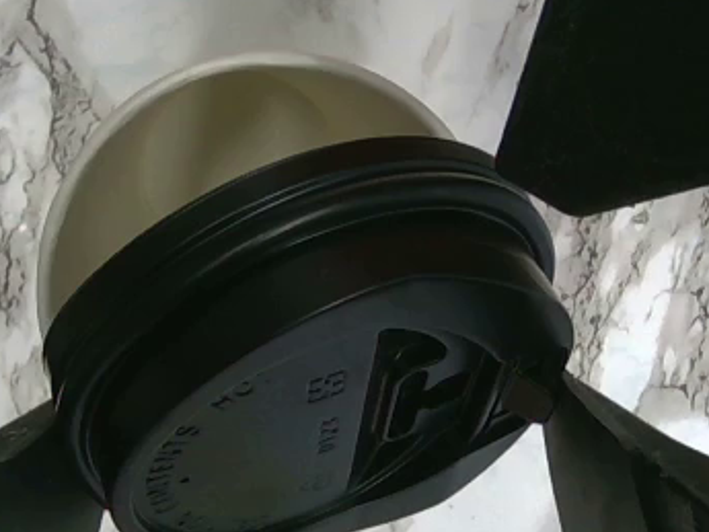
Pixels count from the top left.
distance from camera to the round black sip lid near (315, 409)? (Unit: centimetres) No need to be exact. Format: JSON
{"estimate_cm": 12}
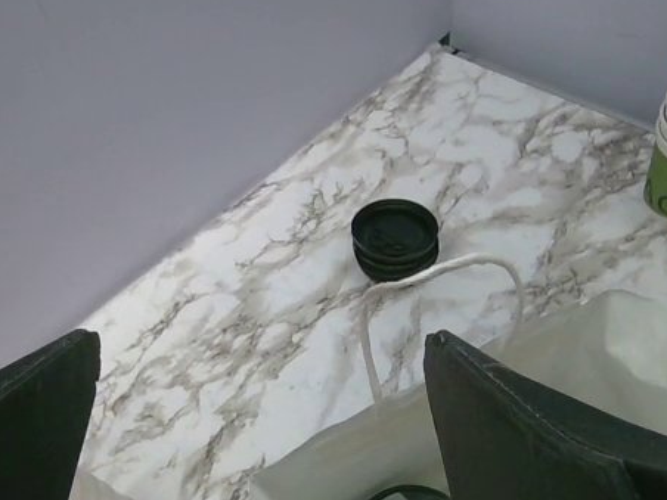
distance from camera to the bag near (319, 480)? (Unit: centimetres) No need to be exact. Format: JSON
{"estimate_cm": 31}
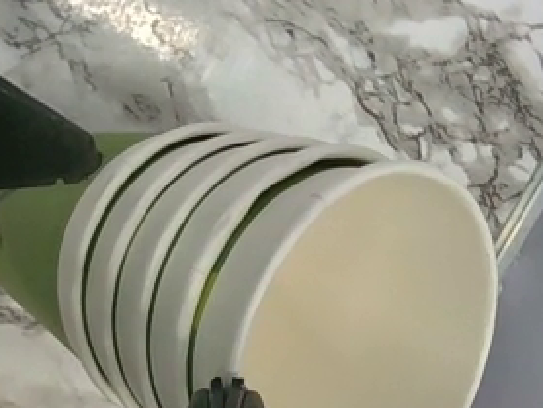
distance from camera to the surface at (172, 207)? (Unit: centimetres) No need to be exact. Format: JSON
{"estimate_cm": 17}
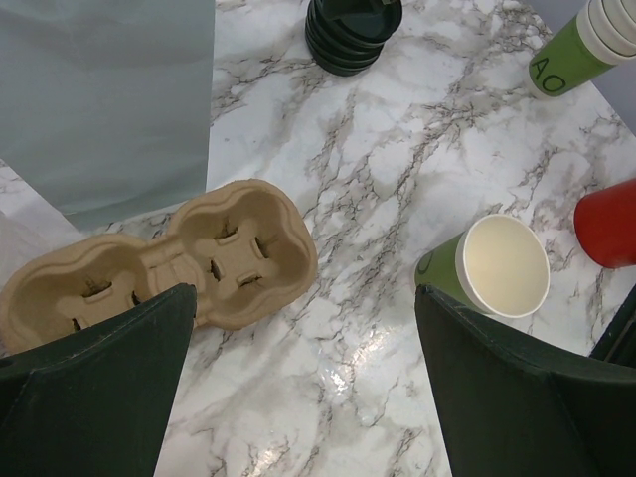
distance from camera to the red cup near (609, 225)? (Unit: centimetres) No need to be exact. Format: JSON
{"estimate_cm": 47}
